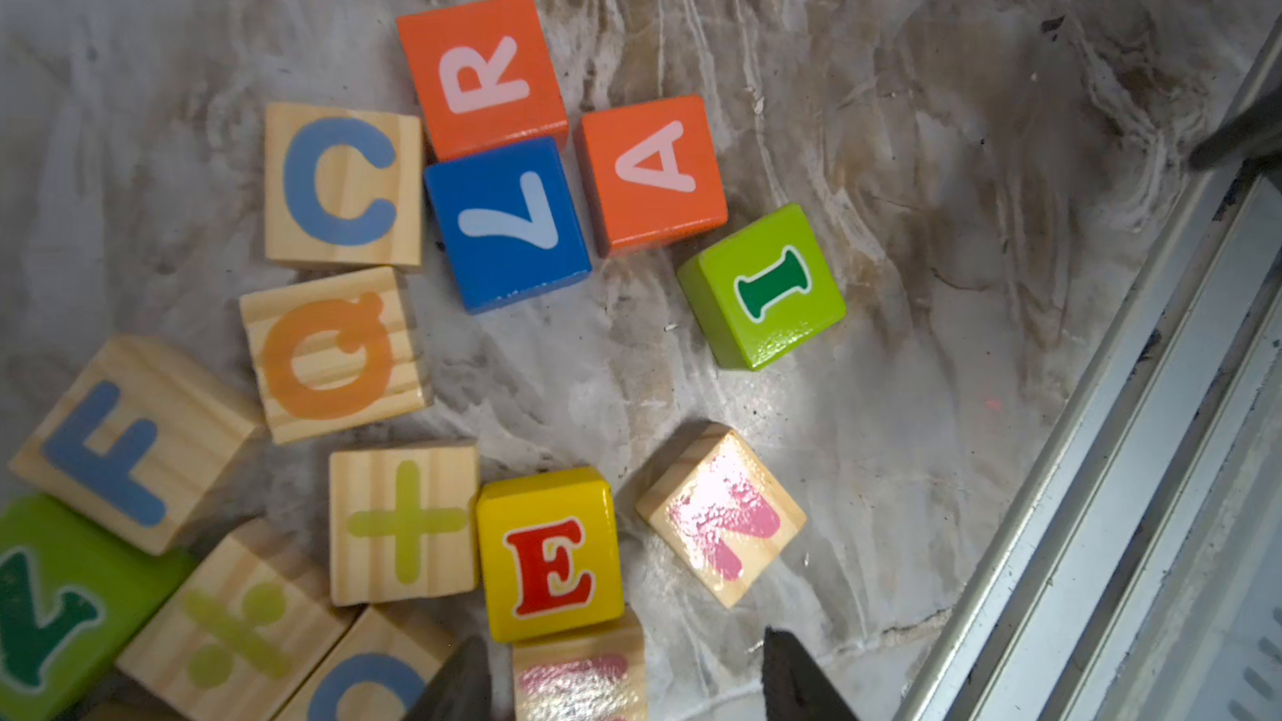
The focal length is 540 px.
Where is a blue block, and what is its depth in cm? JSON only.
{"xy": [502, 201], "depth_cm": 11.7}
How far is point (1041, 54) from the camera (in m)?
0.166
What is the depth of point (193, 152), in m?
0.118
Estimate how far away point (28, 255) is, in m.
0.111
